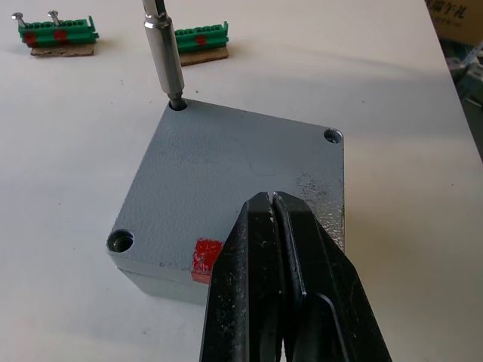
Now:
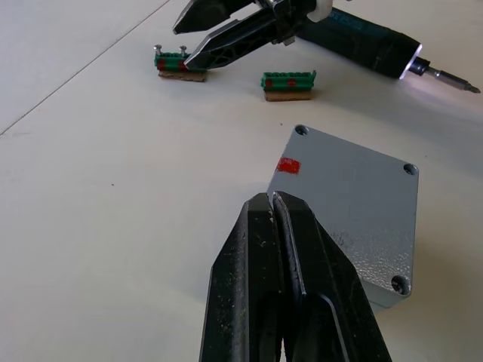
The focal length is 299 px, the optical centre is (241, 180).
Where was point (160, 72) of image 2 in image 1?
[33, 50]
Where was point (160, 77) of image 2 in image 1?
[34, 56]
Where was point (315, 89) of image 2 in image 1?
[230, 44]
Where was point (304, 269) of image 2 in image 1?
on the gripper
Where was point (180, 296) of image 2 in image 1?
[96, 333]
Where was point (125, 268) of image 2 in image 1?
[14, 317]
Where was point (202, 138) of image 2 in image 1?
[100, 125]
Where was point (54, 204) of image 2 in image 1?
out of view
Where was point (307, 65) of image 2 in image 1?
[216, 16]
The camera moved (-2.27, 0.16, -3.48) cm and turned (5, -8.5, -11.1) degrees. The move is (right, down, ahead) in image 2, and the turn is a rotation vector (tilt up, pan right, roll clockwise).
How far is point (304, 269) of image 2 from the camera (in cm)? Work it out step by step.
Same point in image 1: it moves with the camera, so can't triangulate
Depth ≈ 6.1 cm
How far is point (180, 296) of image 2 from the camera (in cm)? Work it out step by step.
Same point in image 1: (96, 333)
Lens distortion: small
With the camera's turn undone = (96, 333) rotated by (-5, 8.5, 11.1) degrees = (114, 329)
Disparity in x = 114 - 180 = -66 px
Pixels from centre = 114 - 241 = -127 px
Depth = (focal length * move right - pixels from centre * move ahead) / disparity = (299 * (-2.27) - (-127) * (-3.48)) / (-66) = (-678.73 - 441.96) / (-66) = -1120.69 / (-66) = 17.0 cm
